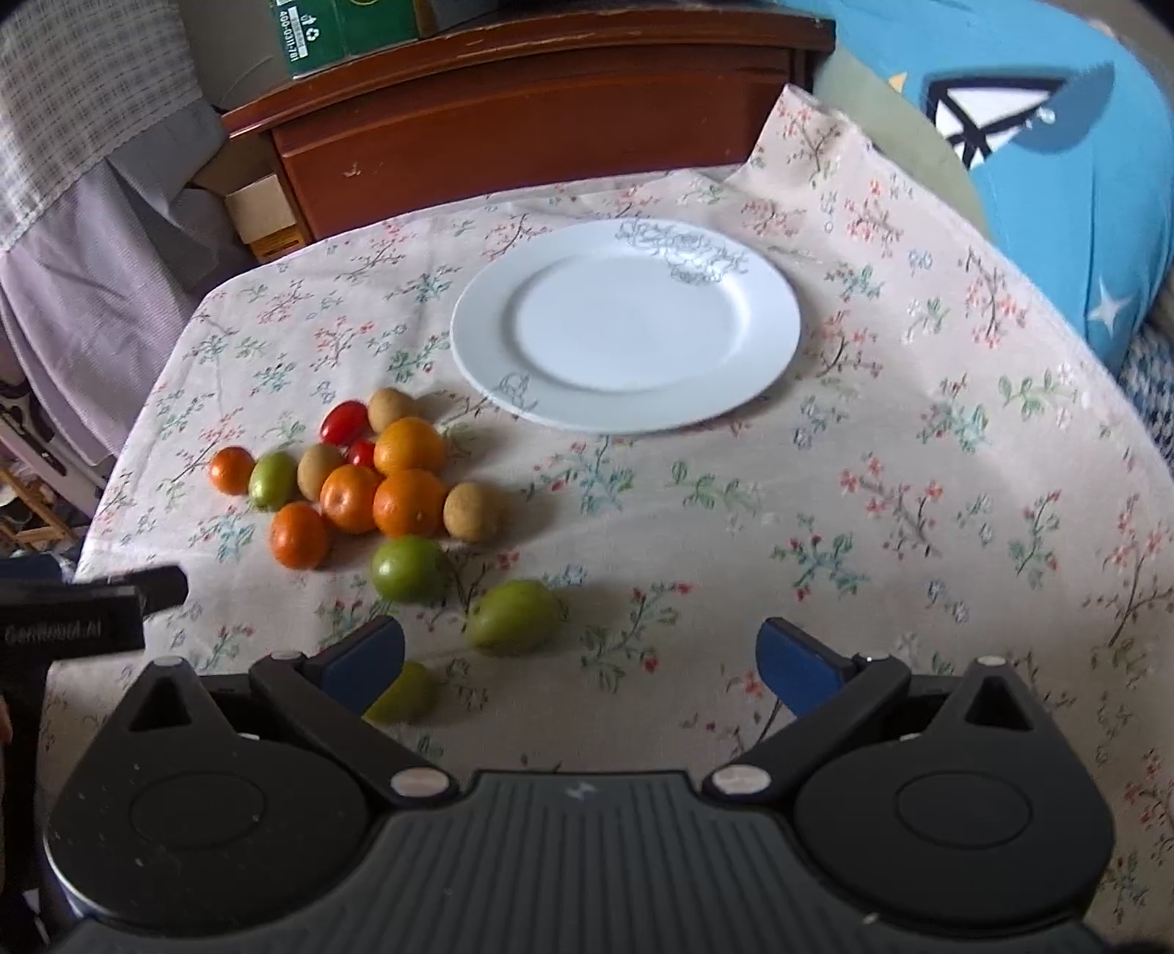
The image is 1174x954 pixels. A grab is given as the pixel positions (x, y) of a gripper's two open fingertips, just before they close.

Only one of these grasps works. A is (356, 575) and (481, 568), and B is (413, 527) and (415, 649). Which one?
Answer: A

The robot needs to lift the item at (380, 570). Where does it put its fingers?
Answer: [[356, 588], [479, 569]]

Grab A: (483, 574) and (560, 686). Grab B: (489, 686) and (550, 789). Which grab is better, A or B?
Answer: A

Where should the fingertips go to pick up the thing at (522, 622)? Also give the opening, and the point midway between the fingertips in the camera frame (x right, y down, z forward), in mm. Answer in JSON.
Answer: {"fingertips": [[491, 585], [548, 675]], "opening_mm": 46, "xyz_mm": [-24, 52, 207]}

